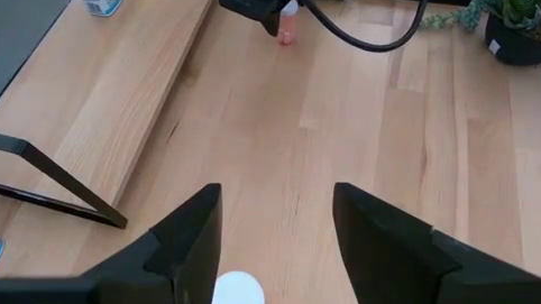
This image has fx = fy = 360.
Operator: fingertips—the white bottle cap at (237, 301) distance?
Robot: About 205 millimeters.
